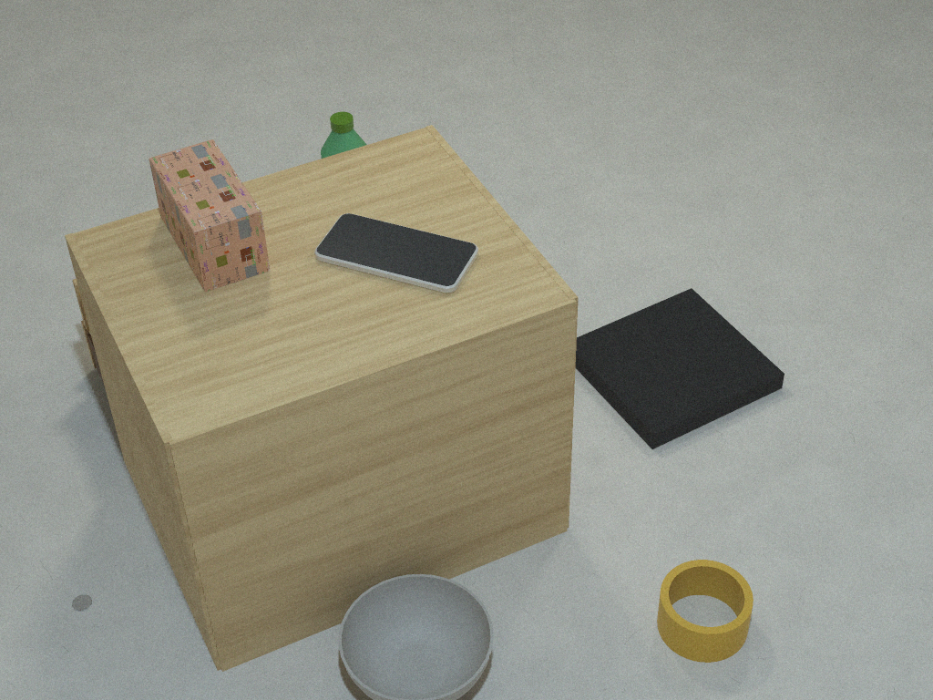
Which is the far one, point (804, 355) or the bowl at (415, 639)?
A) the bowl at (415, 639)
B) point (804, 355)
=> B
Hey, which is nearer the camera, point (492, 37) or the coin at (82, 602)?
A) the coin at (82, 602)
B) point (492, 37)
=> A
Depth of the box at (674, 367) from the viewer?
A) 95 cm
B) 177 cm
=> B
Let me know the depth of point (362, 461).
A) 236 cm
B) 139 cm
=> B
How much is the distance from the box at (674, 367) to point (733, 350)?
A) 2 cm
B) 8 cm
C) 14 cm
D) 4 cm
=> B
How far does point (697, 272) lie from the point of view of this shot?
A) 43 cm
B) 91 cm
C) 410 cm
D) 193 cm
=> D
I want to know how far point (866, 134) is from the camera.
A) 215 cm
B) 464 cm
C) 1002 cm
=> A
Measure how far the bowl at (415, 639) and the coin at (82, 602) are from each other.
A) 53 cm
B) 36 cm
C) 24 cm
D) 16 cm
=> B
